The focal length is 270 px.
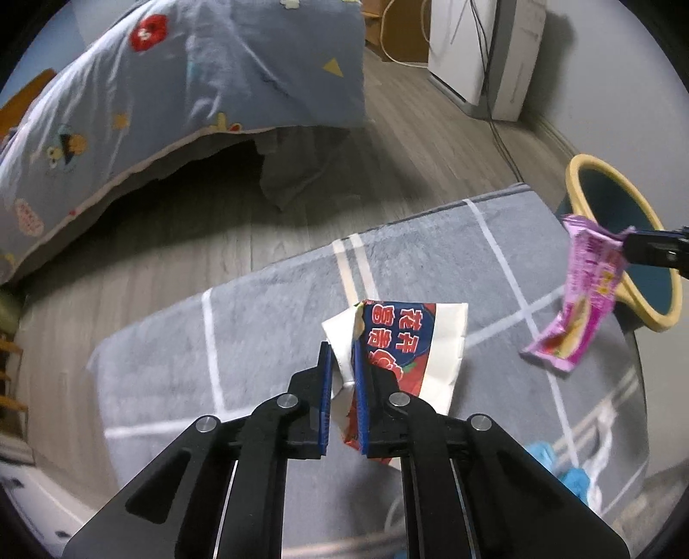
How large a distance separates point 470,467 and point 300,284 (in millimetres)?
168

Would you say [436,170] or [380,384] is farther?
[436,170]

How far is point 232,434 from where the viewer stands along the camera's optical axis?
6.8 centimetres

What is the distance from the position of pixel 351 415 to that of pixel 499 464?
8.2 cm

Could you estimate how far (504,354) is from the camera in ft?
0.547

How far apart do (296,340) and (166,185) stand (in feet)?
2.473

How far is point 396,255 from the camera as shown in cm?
20.5

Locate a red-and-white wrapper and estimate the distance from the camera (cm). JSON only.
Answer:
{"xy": [413, 348], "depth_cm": 13.3}

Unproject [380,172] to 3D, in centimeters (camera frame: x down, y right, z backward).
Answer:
(-25.8, 8.2, -57.3)

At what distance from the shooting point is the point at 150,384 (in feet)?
0.555

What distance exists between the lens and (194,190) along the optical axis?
0.600 meters

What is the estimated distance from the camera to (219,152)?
0.662m

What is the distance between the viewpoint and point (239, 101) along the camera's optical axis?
1.014 feet

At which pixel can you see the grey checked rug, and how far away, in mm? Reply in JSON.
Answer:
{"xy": [267, 310], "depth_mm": 193}

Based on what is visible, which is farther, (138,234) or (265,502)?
(138,234)

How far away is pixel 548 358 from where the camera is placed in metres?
0.159

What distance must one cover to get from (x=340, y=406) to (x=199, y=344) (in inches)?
5.16

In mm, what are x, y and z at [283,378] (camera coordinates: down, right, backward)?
(66, -42, -173)
